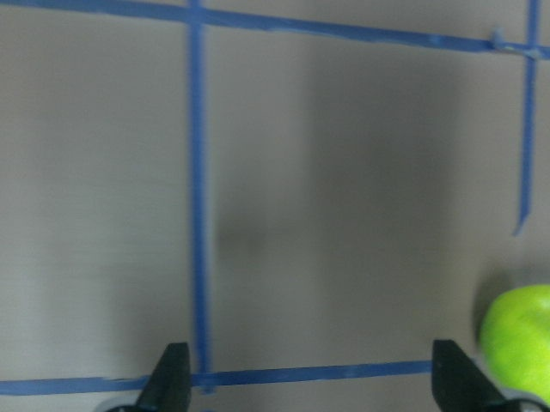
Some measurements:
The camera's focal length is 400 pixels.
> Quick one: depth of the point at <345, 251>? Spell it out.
twenty-eight centimetres
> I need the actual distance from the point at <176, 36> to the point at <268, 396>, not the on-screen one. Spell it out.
twenty-five centimetres
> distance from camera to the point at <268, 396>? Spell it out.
twenty-eight centimetres
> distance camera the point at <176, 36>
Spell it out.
twenty-six centimetres
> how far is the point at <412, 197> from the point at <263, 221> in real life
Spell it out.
eleven centimetres
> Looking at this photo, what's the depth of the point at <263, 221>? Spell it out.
twenty-seven centimetres
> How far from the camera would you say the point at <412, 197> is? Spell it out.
twenty-nine centimetres
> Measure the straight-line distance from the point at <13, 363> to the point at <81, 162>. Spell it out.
fourteen centimetres
